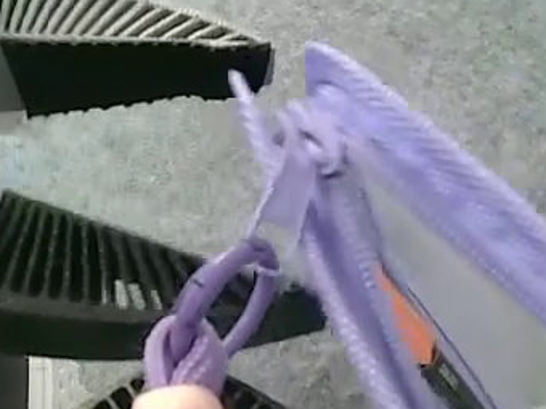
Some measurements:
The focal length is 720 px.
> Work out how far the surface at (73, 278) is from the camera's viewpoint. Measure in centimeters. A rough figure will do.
That's 12 cm.
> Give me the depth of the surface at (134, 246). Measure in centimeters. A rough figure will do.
13 cm, roughly.
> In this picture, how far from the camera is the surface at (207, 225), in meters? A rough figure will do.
The surface at (207, 225) sits about 0.39 m away.
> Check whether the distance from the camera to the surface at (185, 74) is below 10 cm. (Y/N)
N
